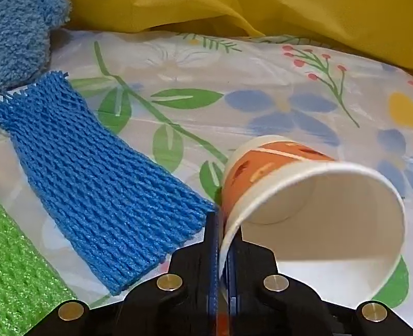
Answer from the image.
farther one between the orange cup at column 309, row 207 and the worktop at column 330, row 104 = The worktop
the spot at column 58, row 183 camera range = 6.6 inches
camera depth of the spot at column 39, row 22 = 9.1 inches
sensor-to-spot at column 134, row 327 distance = 2.5 inches
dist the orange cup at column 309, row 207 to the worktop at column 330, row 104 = 6.5 inches
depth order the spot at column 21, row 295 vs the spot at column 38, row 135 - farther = The spot at column 38, row 135
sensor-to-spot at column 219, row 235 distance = 4.3 inches
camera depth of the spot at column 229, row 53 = 12.0 inches
